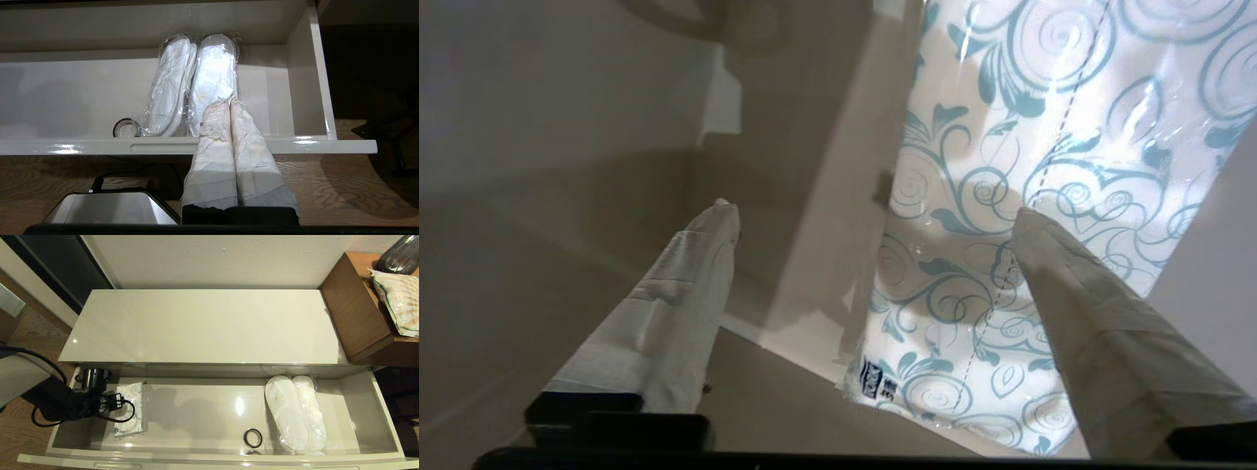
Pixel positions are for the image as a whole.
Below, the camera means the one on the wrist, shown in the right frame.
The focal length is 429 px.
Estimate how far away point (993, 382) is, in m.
0.178
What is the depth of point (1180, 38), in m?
0.124
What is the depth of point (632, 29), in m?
0.145
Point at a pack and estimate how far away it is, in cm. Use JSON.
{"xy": [1048, 129], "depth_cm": 13.6}
